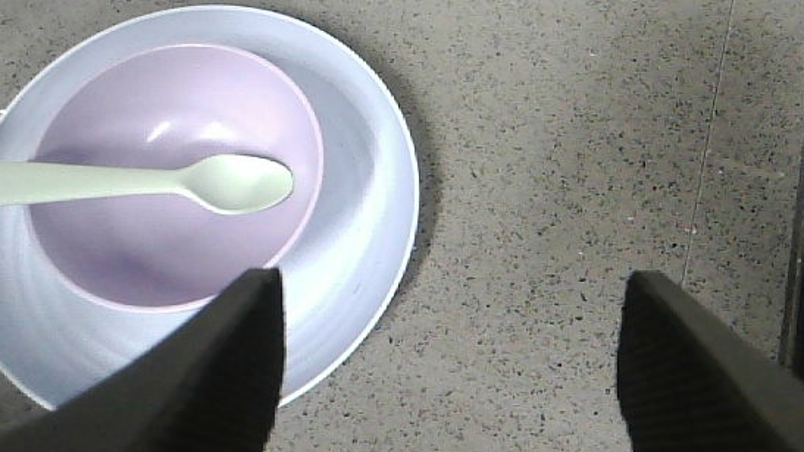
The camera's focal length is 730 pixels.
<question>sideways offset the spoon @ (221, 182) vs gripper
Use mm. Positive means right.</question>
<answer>-121</answer>
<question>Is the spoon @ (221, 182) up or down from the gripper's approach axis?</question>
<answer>down</answer>
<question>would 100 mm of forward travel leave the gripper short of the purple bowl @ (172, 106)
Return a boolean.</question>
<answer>True</answer>
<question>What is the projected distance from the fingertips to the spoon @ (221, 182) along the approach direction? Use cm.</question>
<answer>24.7</answer>
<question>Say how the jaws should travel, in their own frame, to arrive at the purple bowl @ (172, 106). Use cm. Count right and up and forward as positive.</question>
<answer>-15.3, -5.5, 28.0</answer>
